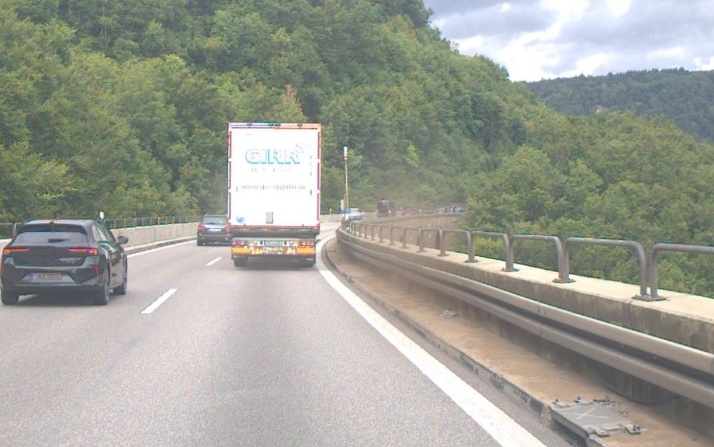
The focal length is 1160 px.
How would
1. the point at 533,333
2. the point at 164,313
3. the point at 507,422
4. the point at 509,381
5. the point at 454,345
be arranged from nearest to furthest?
the point at 507,422, the point at 509,381, the point at 533,333, the point at 454,345, the point at 164,313

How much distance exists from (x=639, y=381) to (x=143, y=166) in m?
62.0

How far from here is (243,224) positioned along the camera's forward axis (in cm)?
3100

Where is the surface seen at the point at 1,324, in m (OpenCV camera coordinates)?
(-4.87, 1.33, 15.60)

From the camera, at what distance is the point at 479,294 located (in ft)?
45.9

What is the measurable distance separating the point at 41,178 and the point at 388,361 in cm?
3180

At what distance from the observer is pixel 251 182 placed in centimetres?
3101

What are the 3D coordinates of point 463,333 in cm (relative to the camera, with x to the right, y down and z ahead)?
(123, 121, 1361)

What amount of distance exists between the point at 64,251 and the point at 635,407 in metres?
11.4

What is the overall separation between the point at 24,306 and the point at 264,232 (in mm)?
16063

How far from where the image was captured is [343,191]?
61191 millimetres

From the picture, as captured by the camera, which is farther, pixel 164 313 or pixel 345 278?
pixel 345 278

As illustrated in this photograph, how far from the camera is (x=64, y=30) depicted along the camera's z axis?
6374 cm

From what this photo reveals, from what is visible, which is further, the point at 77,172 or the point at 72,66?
the point at 72,66

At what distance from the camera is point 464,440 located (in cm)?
793

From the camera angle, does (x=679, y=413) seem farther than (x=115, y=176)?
No

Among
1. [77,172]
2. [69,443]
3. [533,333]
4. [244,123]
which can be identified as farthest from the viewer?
[77,172]

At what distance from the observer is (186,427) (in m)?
8.08

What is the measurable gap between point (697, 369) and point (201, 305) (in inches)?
509

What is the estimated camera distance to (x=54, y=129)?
51178 millimetres

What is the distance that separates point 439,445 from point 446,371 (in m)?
3.54

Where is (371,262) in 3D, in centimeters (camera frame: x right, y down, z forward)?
(36, 92, 2926)

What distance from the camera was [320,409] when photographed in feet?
29.6
